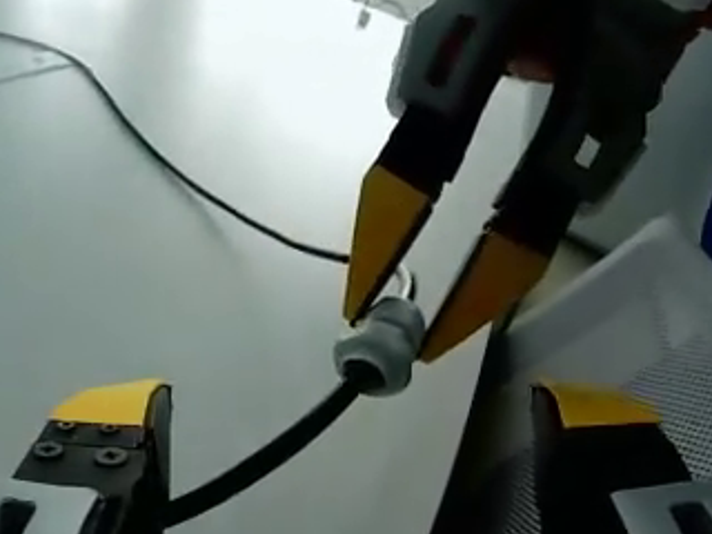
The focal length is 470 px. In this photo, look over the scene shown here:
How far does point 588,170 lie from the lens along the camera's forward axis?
128 millimetres

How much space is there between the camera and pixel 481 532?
245 mm

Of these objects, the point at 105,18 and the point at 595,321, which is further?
the point at 105,18

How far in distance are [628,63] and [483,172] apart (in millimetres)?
555

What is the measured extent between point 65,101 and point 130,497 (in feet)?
1.627

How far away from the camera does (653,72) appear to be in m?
0.119

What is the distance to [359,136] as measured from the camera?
0.607 meters

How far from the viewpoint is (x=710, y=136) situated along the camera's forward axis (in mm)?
1735

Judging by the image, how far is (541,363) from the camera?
0.345 m

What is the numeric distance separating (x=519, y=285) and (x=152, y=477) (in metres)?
0.109

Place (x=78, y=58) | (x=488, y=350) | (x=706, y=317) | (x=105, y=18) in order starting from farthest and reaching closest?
(x=105, y=18) → (x=78, y=58) → (x=488, y=350) → (x=706, y=317)

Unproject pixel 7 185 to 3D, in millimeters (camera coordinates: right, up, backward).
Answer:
(-277, 50, -296)

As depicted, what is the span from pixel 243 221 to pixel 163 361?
160 millimetres

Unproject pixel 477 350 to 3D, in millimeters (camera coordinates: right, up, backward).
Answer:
(94, -68, -358)

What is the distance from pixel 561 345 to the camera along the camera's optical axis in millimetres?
338

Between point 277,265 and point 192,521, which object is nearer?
point 192,521

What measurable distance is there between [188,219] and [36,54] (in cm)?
39.1

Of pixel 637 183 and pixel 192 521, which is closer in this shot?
pixel 192 521

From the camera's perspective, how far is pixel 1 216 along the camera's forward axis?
0.273 meters

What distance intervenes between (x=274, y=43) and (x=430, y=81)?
82.7cm

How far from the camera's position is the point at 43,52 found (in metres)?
0.486

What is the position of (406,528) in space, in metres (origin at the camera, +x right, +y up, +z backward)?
(0.027, -0.143, -0.226)

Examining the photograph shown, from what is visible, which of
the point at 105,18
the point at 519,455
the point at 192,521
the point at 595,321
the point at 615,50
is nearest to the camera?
the point at 615,50
